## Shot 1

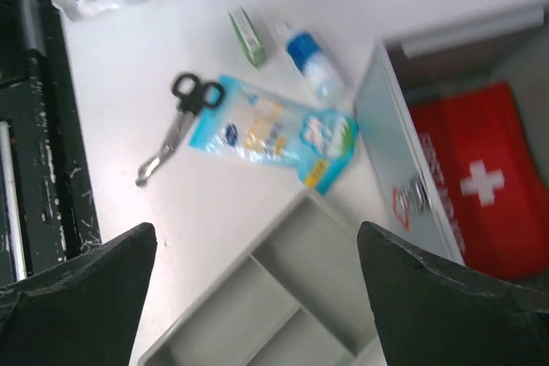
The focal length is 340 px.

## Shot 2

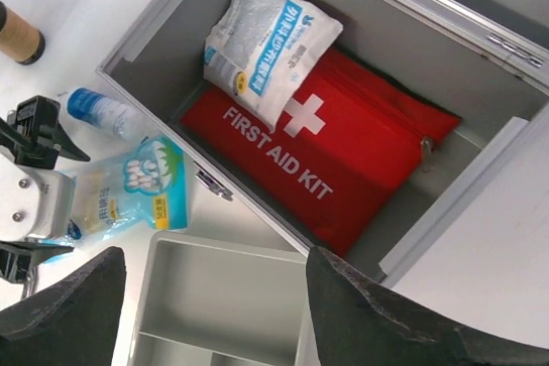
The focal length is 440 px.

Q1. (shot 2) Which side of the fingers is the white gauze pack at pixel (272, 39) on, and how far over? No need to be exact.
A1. Should be 4 centimeters to the right.

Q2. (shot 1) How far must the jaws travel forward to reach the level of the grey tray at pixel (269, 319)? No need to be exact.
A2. Around 3 centimeters forward.

